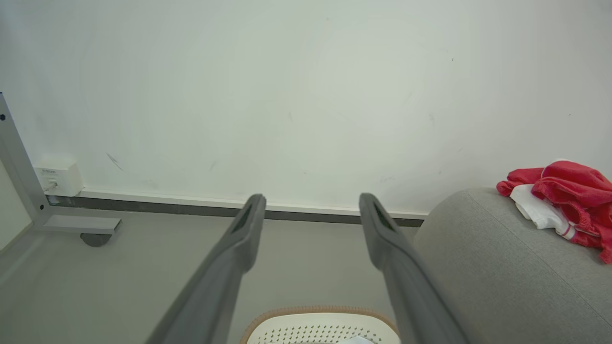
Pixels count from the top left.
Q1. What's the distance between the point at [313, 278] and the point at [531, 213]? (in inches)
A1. 20.9 inches or so.

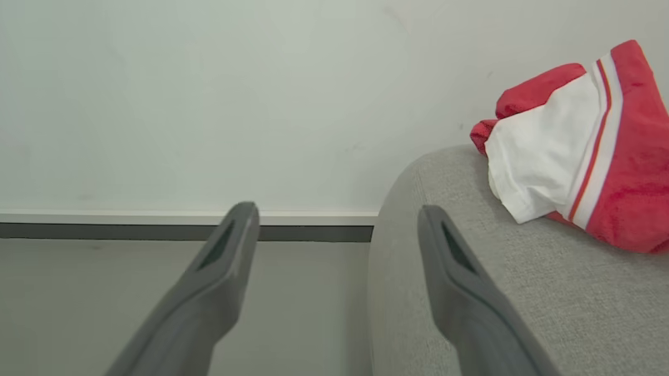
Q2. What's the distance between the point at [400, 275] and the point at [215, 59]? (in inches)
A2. 18.1 inches or so.

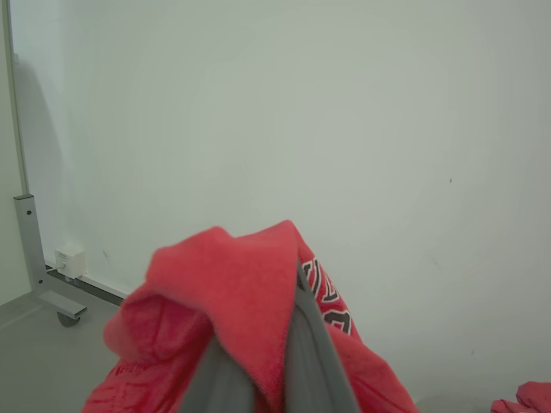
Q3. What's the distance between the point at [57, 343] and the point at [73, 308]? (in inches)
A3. 4.0 inches or so.

